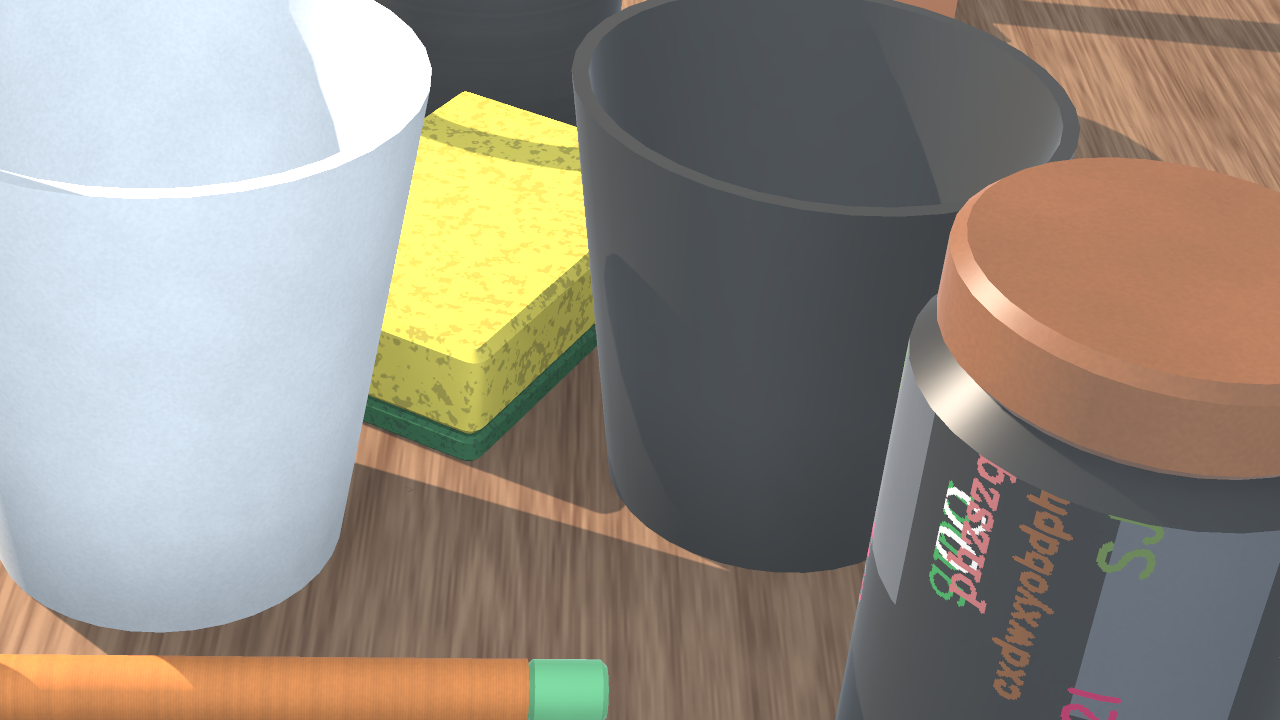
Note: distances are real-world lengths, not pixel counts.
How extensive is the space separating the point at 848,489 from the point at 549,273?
0.274 feet

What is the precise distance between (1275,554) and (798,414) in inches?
4.35

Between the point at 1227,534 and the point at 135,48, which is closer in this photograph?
the point at 1227,534

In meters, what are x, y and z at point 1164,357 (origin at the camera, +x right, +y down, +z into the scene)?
(0.067, 0.000, 0.266)

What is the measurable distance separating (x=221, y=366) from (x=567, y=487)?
0.330 feet

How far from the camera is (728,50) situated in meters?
0.413

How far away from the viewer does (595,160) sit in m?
0.364

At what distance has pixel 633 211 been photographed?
0.358 meters

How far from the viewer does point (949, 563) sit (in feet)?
0.955

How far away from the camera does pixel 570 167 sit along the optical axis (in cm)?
46.7

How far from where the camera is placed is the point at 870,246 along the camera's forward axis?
0.343m

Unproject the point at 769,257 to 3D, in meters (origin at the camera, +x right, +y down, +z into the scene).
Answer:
(0.021, -0.017, 0.346)

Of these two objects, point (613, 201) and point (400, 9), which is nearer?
point (613, 201)

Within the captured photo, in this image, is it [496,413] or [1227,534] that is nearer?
[1227,534]

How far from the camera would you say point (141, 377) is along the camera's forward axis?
32.7cm

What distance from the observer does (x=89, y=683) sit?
13.42 inches

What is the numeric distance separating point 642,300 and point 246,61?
8.6 cm

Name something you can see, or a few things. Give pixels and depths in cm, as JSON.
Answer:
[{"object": "cup", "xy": [774, 288], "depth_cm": 35.0}]
